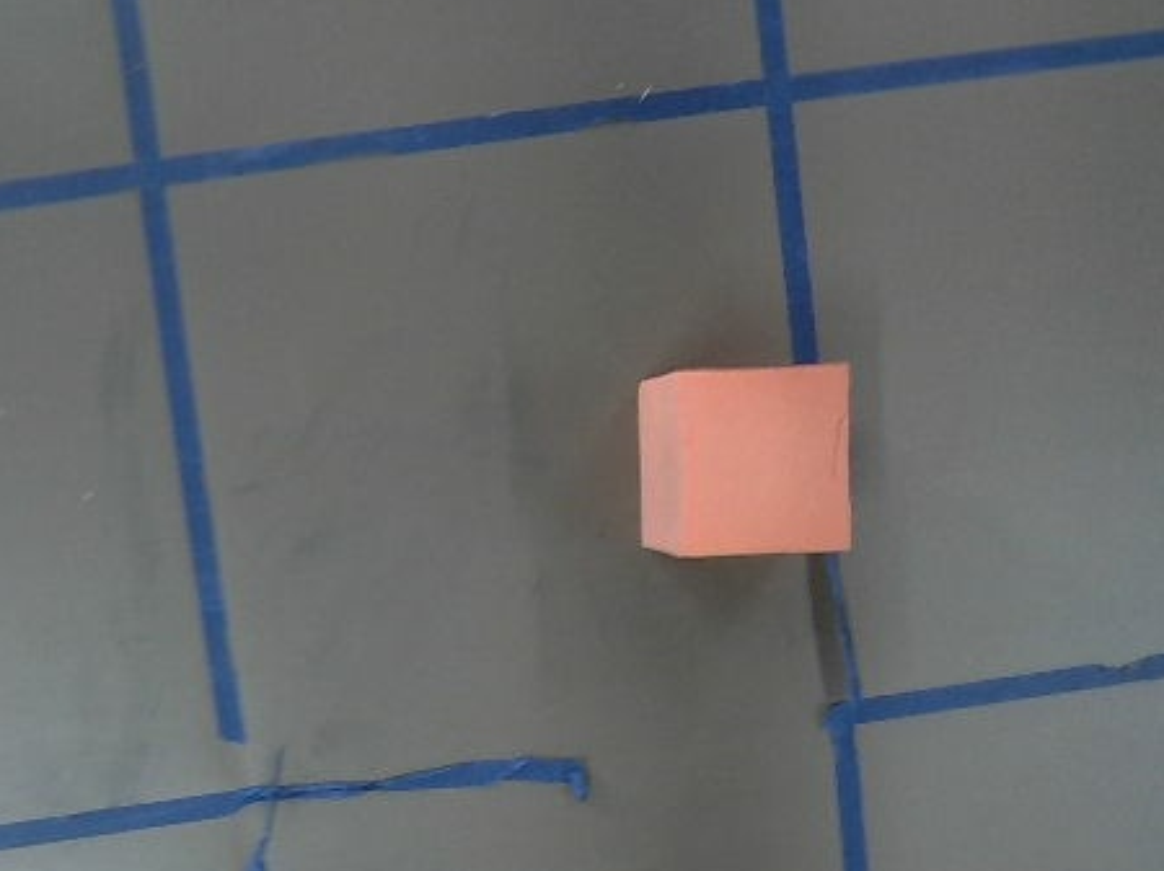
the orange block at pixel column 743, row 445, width 2.9 inches
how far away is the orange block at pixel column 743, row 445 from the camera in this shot 16.1 inches
